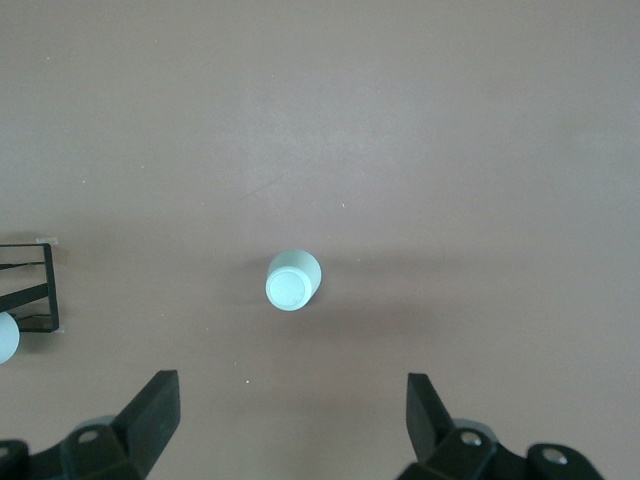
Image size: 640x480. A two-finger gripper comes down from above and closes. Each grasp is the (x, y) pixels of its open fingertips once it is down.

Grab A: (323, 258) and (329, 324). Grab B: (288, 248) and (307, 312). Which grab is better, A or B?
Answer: B

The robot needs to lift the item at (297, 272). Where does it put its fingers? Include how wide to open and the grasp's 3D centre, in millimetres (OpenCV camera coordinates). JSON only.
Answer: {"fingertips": [[264, 267], [320, 292]], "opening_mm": 77, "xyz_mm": [-38, 49, 492]}

